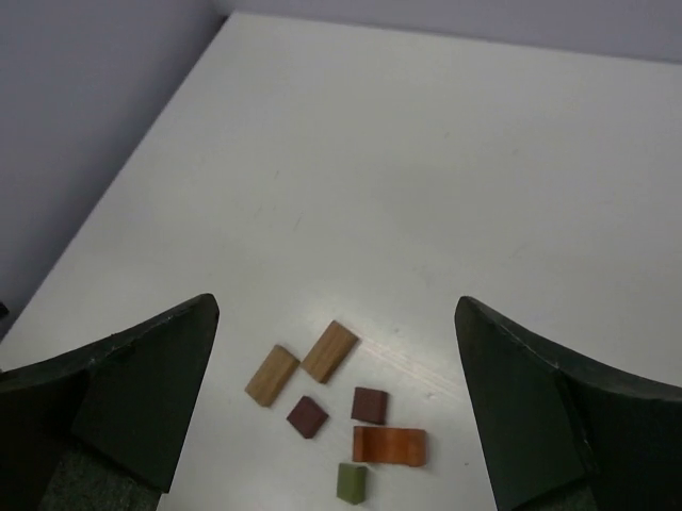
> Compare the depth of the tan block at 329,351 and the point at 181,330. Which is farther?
the tan block at 329,351
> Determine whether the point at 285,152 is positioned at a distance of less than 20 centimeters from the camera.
no
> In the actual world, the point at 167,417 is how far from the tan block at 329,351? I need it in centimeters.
31.7 centimeters
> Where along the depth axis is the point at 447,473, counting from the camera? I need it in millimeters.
357 millimeters
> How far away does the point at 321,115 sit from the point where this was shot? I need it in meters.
0.569 meters
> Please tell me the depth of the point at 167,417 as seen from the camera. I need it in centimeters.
11.2 centimeters
